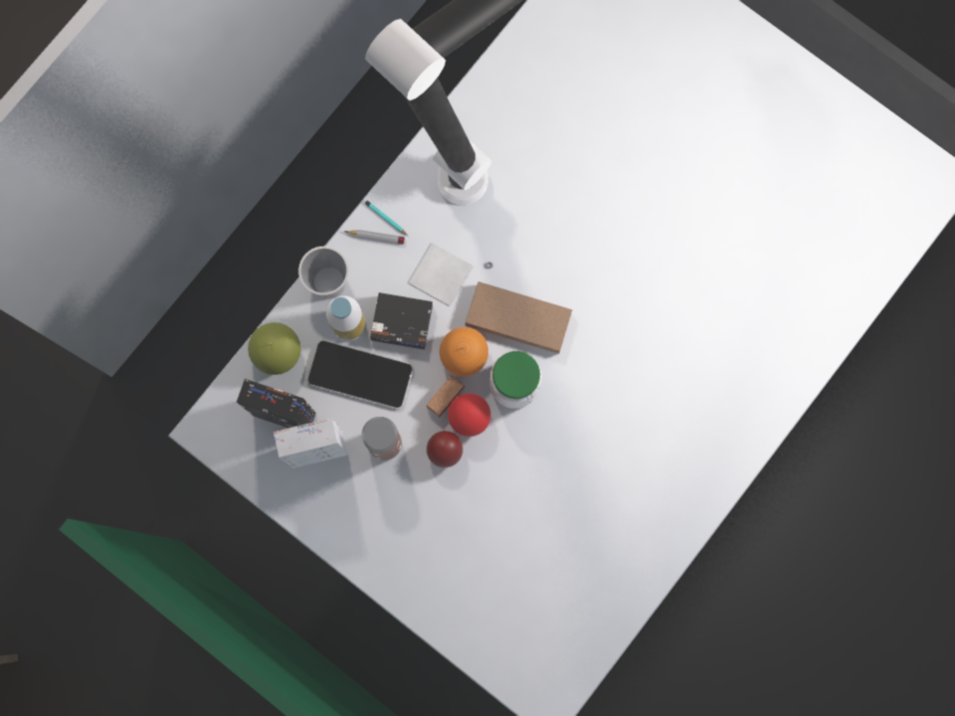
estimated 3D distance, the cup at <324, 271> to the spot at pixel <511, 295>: 0.30 meters.
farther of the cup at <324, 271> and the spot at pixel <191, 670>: The spot at pixel <191, 670>.
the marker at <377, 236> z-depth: 2.32 meters.
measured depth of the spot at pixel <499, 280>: 2.32 meters.
